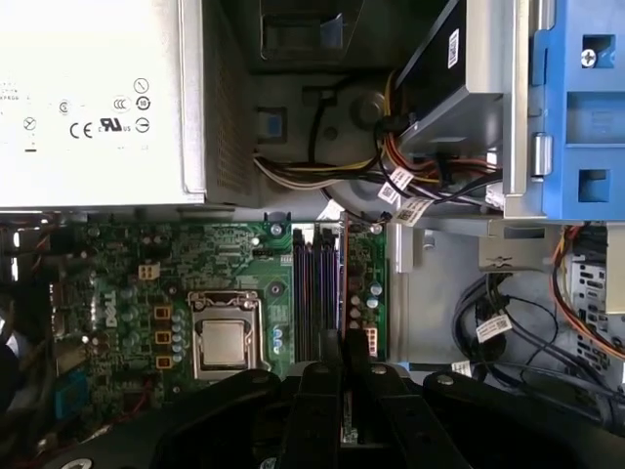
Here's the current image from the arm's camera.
Seen from the camera, the processor socket @ (223, 344) lies at a depth of 27.9 cm.
Measured from the camera, point (247, 172) is 23.1 cm away.
The camera depth at point (56, 95) is 13.2 cm.
The distance between the lens and point (380, 180) is 27.6 cm.
